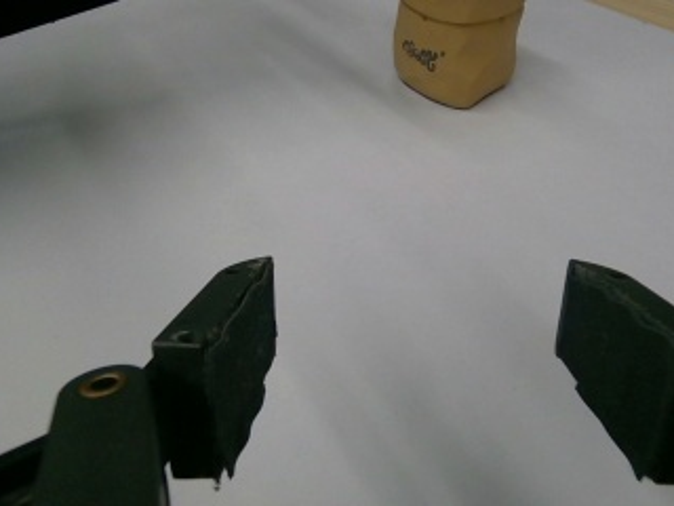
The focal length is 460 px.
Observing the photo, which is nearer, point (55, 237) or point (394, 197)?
point (394, 197)

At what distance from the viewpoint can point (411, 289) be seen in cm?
22.1

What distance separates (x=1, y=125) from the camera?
0.370 meters

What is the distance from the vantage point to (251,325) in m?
0.086

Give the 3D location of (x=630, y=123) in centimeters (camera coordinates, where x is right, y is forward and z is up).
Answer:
(18.3, 27.0, 8.1)

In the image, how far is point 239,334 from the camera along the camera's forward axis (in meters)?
0.080

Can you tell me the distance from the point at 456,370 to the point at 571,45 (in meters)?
0.281

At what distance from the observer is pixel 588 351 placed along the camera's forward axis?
87 millimetres

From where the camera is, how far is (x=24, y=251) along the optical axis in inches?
10.95

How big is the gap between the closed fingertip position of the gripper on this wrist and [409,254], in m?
0.126

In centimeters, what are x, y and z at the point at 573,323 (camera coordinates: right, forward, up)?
(5.0, 9.3, -1.5)

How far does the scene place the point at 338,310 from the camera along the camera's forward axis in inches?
8.71

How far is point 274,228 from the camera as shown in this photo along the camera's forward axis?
0.262 metres

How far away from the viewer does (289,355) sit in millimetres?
211

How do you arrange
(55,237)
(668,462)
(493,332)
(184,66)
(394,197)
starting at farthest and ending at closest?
(184,66) → (55,237) → (394,197) → (493,332) → (668,462)

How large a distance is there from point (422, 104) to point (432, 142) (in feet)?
0.138

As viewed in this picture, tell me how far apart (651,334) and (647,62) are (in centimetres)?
32.6

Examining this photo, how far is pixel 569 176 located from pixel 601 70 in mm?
116

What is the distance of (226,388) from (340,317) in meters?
0.145

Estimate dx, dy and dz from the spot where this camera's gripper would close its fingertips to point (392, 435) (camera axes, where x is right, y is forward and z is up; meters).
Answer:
(0.005, 0.070, -0.066)

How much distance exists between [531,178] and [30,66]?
0.440 m

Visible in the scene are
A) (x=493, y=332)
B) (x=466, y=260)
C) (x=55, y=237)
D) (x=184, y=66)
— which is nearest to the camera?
(x=493, y=332)

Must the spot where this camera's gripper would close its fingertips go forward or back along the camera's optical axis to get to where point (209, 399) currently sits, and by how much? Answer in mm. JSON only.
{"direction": "back", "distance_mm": 41}

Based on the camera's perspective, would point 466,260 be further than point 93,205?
No

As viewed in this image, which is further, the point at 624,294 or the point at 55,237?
the point at 55,237

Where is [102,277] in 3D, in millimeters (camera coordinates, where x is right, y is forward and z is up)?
(-127, 258, -13)

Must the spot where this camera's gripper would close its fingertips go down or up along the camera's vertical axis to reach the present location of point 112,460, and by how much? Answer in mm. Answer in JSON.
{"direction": "down", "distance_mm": 18}
